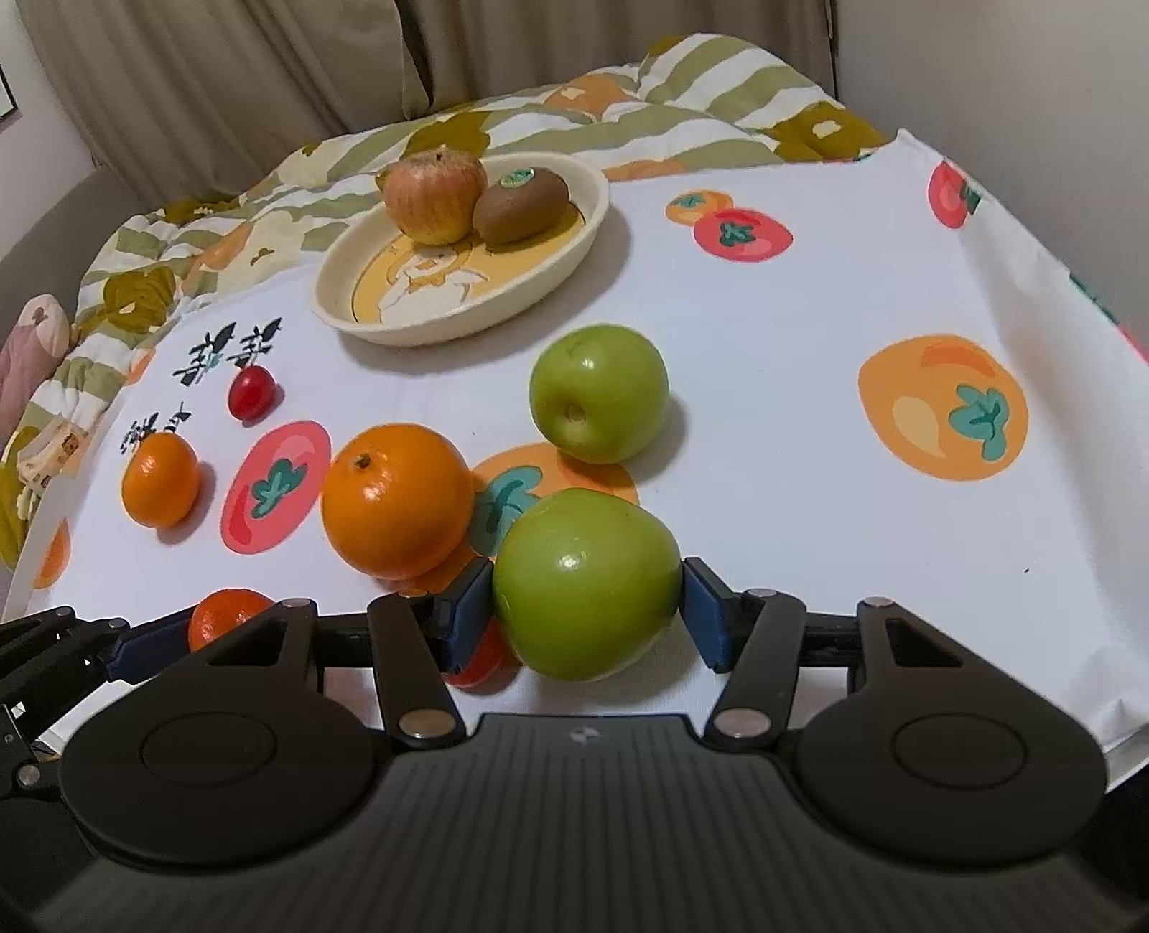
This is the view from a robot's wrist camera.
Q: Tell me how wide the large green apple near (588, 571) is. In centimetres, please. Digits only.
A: 4.5
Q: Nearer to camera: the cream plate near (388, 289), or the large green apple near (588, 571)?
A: large green apple
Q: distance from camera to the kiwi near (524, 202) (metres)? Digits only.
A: 0.300
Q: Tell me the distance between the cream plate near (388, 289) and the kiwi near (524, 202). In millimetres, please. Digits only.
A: 106
